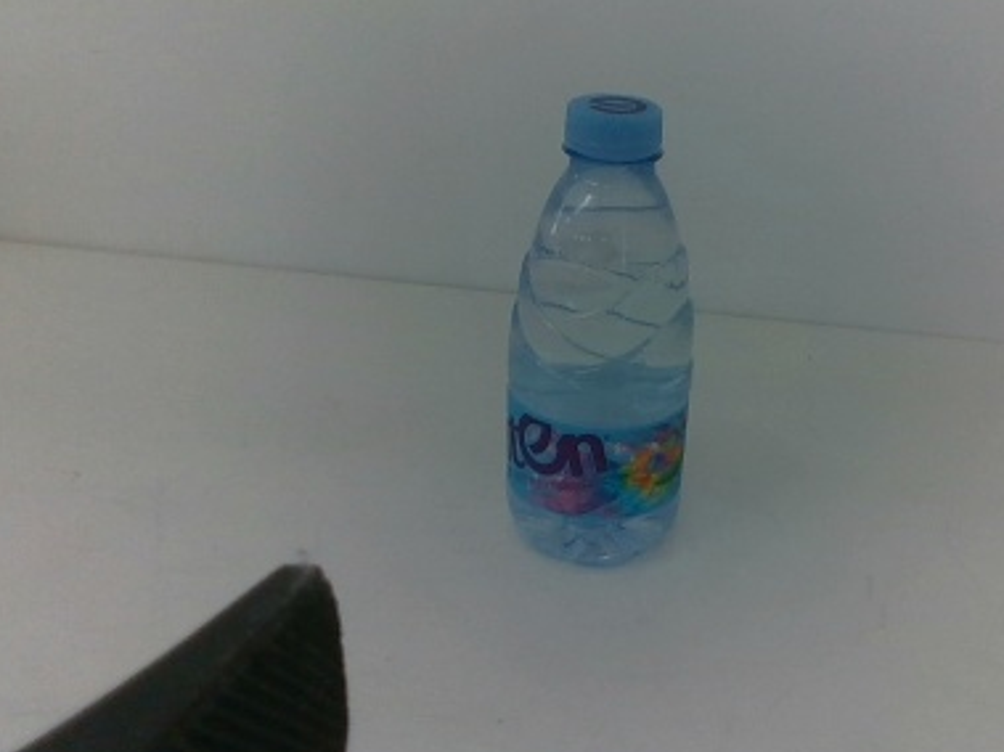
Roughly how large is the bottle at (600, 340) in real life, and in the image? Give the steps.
Physical span: about 16.7 cm
Edge pixels: (590, 565), (612, 97)
Apparent span = sqrt((612 - 590)^2 + (565 - 97)^2) = 469 px
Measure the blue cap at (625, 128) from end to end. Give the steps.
Physical span: about 3.0 cm
Edge pixels: (565, 128), (660, 128)
Apparent span = 660 - 565 = 95 px
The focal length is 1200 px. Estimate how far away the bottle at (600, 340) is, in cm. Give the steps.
Depth = focal length * physical span / apparent span = 1200 * 16.7 / 469 = 42.7 cm
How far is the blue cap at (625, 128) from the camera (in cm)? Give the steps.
Depth = focal length * physical span / apparent span = 1200 * 3.0 / 95 = 37.9 cm
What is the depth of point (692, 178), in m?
0.64
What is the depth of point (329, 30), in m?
0.62
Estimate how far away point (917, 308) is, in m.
0.66
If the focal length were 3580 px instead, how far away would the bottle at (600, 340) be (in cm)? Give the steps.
Depth = focal length * physical span / apparent span = 3580 * 16.7 / 469 = 127.5 cm
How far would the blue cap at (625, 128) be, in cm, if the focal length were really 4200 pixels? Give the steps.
Depth = focal length * physical span / apparent span = 4200 * 3.0 / 95 = 132.6 cm
